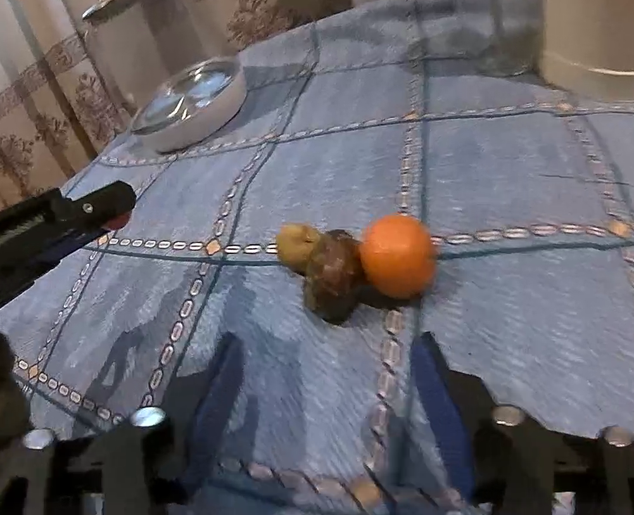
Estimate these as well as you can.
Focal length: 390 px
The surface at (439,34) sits 366mm from the camera.
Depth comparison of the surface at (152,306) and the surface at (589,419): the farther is the surface at (152,306).
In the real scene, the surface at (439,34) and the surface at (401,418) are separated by 394mm, point to point.
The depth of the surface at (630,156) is 187mm.
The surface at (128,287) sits 260mm from the camera.
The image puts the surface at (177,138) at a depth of 389mm.
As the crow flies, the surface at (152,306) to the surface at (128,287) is 35mm.
